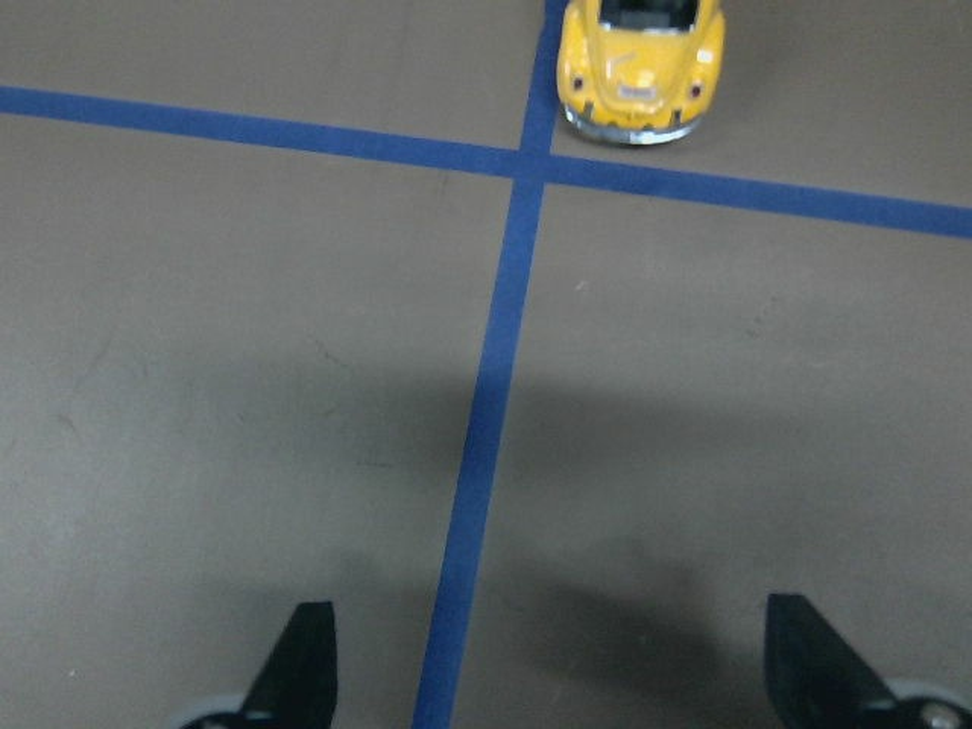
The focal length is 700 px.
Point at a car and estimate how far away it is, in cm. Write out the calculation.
Location: (640, 61)
Edges: (558, 72), (719, 72)
Size in pixels = 719 - 558 = 161 px
Real size ≈ 4.7 cm
Distance = focal length * real size / size in pixels = 700 * 4.7 / 161 = 20.4 cm
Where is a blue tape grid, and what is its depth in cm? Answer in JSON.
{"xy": [527, 166], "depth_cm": 22.6}
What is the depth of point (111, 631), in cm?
20.2
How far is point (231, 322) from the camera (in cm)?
22.1
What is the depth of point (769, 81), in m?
0.227
